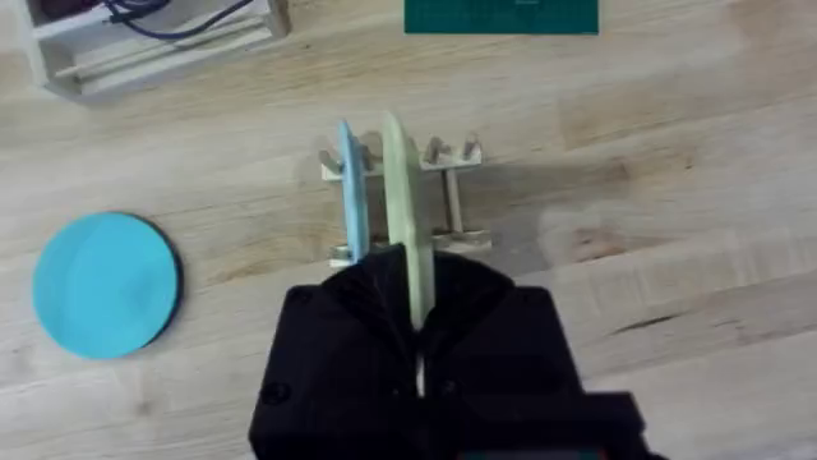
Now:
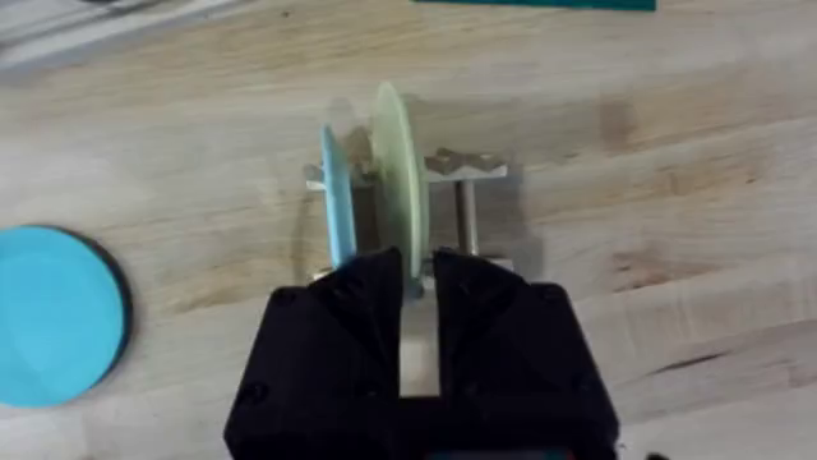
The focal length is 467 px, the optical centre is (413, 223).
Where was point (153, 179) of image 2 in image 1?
[203, 175]
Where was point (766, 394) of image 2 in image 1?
[718, 350]
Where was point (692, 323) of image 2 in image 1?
[647, 288]
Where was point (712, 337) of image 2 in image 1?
[666, 300]
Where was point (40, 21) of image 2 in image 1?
[124, 57]
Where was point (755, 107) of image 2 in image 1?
[687, 107]
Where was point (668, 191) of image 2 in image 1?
[619, 176]
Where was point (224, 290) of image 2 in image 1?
[255, 263]
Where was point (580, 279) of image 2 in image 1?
[549, 251]
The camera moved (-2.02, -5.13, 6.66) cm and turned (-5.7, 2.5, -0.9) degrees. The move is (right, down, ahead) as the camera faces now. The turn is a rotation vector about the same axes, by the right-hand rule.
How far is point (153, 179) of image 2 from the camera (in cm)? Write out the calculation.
In image 1: (203, 175)
Lens distortion: small
Without the rotation = (203, 175) rotated by (5.7, -2.5, 0.9) degrees = (176, 122)
Shift in y = 122 - 179 = -57 px
Pixels from centre = 122 - 223 = -101 px
Depth = (focal length · move down - pixels from centre · move ahead) / shift = (467 · (-5.13) - (-101) · 6.66) / (-57) = (-2395.71 - (-672.66)) / (-57) = -1723.05 / (-57) = 30.2 cm
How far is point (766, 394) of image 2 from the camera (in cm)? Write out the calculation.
In image 1: (718, 350)
Lens distortion: small
Without the rotation = (718, 350) rotated by (5.7, -2.5, 0.9) degrees = (682, 303)
Shift in y = 303 - 394 = -91 px
Pixels from centre = 303 - 223 = 80 px
Depth = (focal length · move down - pixels from centre · move ahead) / shift = (467 · (-5.13) - 80 · 6.66) / (-91) = (-2395.71 - 532.8) / (-91) = -2928.51 / (-91) = 32.2 cm
